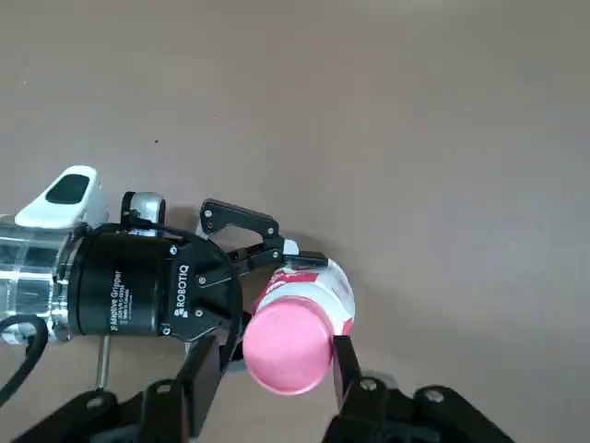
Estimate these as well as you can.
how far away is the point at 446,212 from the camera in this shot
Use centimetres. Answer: 35.4 centimetres
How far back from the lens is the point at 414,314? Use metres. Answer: 0.346 metres
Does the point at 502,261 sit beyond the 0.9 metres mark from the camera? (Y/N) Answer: N
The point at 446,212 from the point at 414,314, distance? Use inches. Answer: 4.1 inches
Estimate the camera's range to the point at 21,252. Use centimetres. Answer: 20.9 centimetres
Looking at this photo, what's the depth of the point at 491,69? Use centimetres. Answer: 36.6 centimetres
